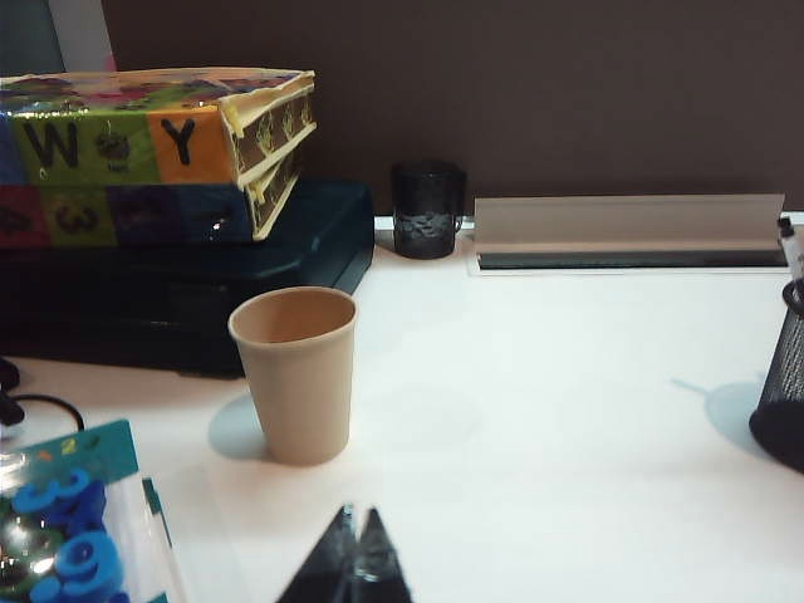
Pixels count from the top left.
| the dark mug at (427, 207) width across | 84 mm |
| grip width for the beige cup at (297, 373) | 62 mm |
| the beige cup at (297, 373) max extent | 111 mm |
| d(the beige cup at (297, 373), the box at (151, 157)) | 204 mm |
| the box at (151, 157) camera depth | 404 mm |
